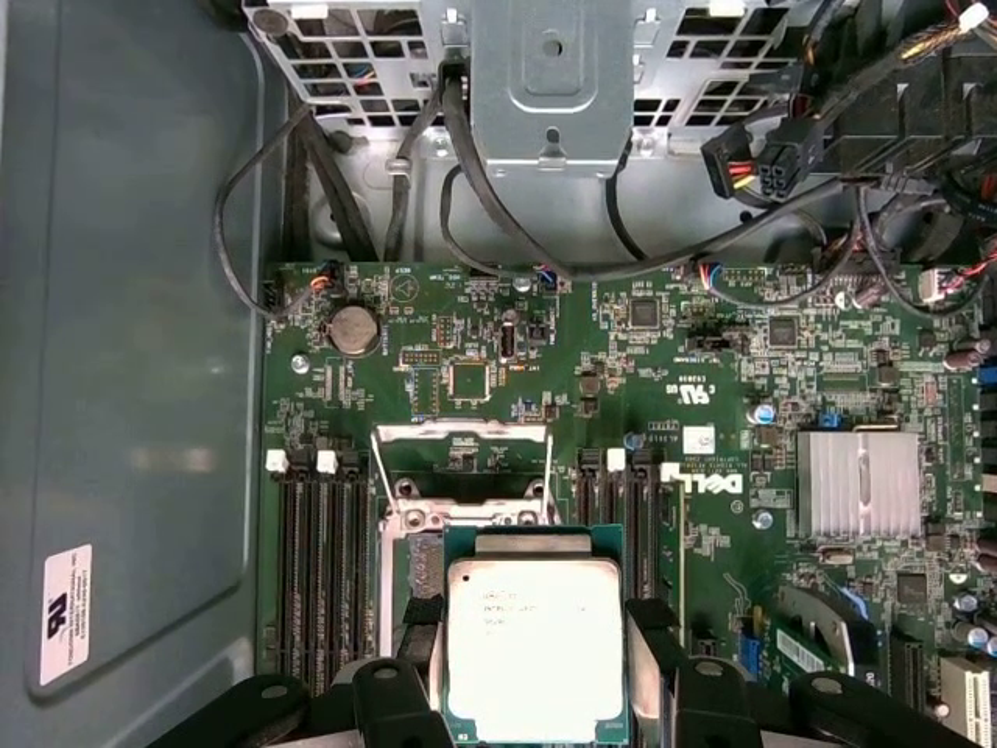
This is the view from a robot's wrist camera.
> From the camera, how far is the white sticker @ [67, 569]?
6.0 in
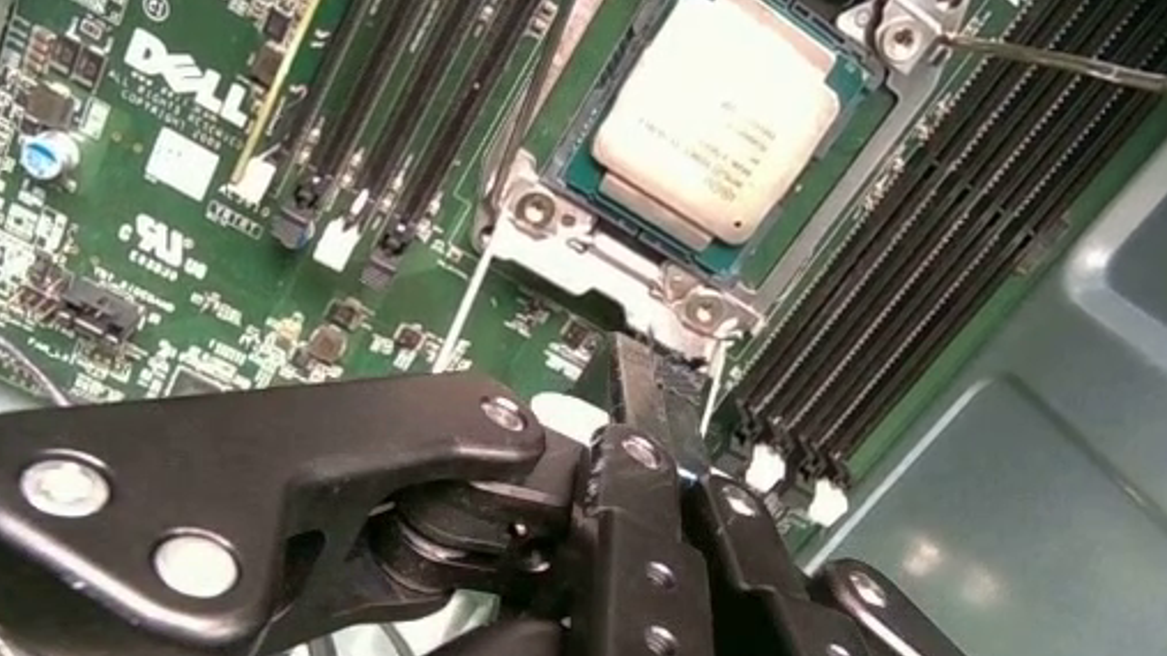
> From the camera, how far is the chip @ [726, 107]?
7.5 in
